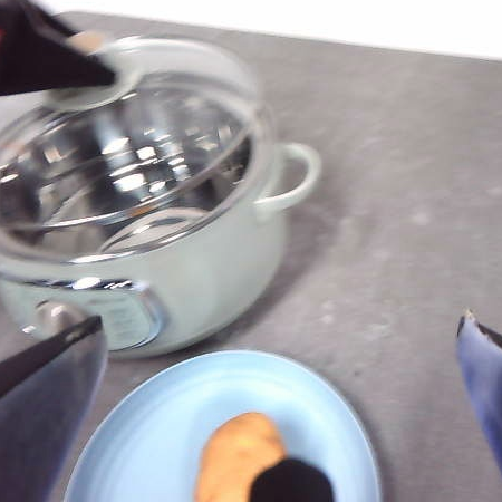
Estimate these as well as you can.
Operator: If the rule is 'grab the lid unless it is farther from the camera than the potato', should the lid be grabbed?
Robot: No
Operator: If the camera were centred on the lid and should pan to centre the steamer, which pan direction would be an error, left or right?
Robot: Left
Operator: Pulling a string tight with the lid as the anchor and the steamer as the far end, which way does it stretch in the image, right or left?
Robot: Right
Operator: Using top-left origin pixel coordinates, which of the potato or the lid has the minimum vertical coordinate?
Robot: The lid
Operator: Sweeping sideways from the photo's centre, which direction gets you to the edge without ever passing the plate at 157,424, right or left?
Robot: Right
